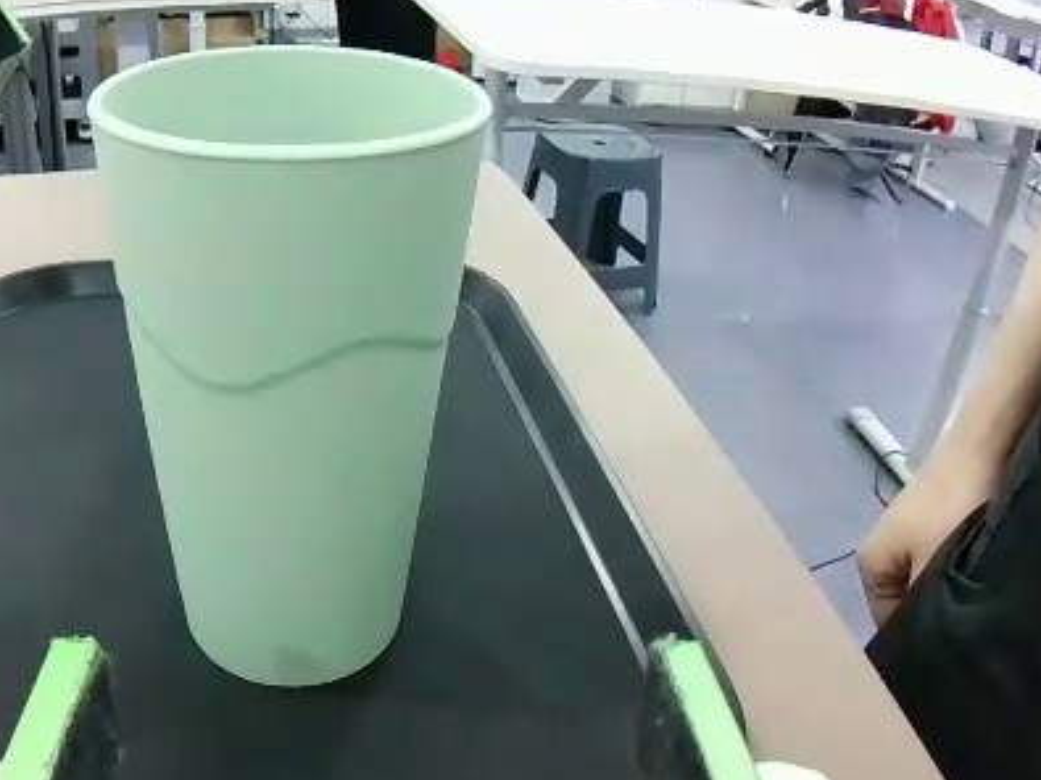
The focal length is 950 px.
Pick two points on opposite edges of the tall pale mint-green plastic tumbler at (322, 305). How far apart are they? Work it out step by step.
Physical span ≈ 16.9 cm
Endpoints: (279, 47), (381, 653)
Span in the image = √((381 − 279)² + (653 − 47)²) = 615 px
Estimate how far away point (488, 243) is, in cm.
52.8
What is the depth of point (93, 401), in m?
0.38
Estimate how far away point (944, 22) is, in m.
2.69
